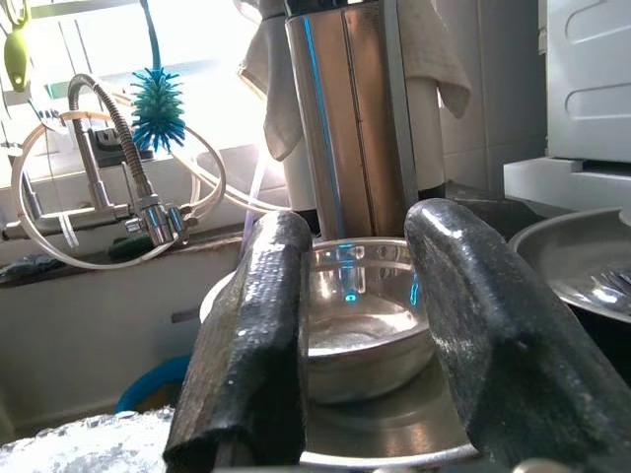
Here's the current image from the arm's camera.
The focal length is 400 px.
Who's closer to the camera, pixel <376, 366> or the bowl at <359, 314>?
pixel <376, 366>
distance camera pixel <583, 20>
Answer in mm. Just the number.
409
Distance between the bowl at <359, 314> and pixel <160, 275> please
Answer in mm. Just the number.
409
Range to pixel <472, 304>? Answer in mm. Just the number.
61
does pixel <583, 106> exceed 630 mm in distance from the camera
no
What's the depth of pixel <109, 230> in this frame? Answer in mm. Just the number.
574
